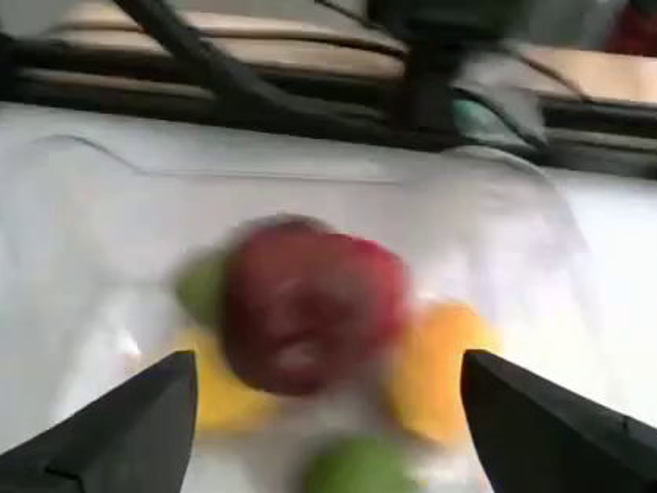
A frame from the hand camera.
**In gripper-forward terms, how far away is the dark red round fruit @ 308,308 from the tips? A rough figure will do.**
11 centimetres

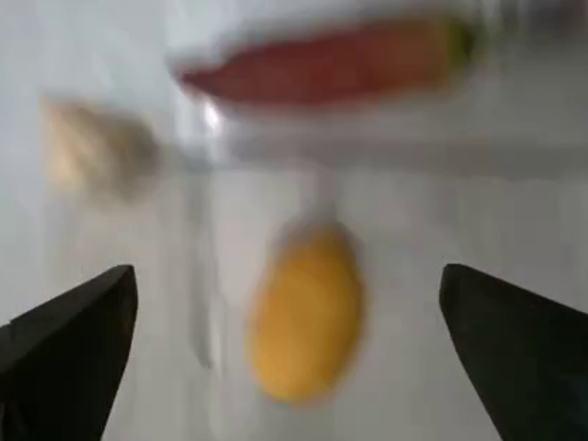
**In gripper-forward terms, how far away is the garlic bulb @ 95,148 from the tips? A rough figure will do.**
16 centimetres

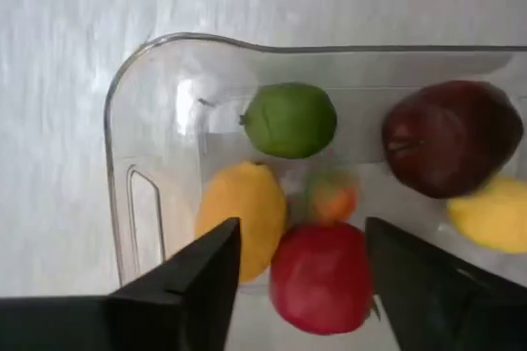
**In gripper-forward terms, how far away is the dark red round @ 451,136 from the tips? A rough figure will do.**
7 centimetres

